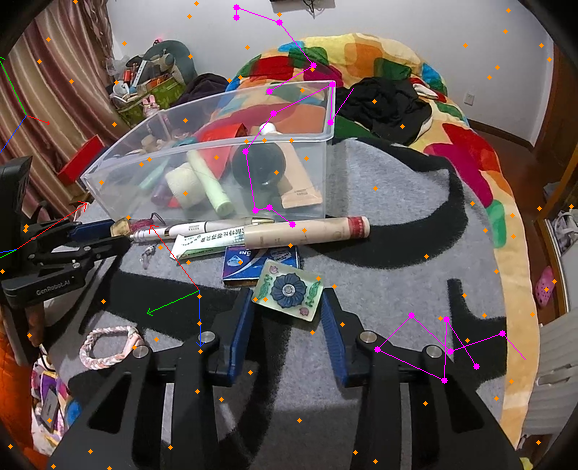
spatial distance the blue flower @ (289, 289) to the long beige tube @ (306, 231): 1.5 inches
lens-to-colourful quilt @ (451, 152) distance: 13.5 inches
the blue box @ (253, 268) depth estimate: 5.4 inches
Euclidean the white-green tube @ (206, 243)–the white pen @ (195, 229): 0.9 inches
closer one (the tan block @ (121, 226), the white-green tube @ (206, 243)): The white-green tube
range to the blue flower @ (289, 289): 4.6 inches
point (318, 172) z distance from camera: 4.9 inches
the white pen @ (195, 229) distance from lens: 6.6 inches
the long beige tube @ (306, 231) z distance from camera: 5.4 inches
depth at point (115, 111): 48.8 inches
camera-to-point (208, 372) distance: 2.5 inches
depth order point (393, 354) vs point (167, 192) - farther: Point (167, 192)
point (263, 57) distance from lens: 24.0 inches
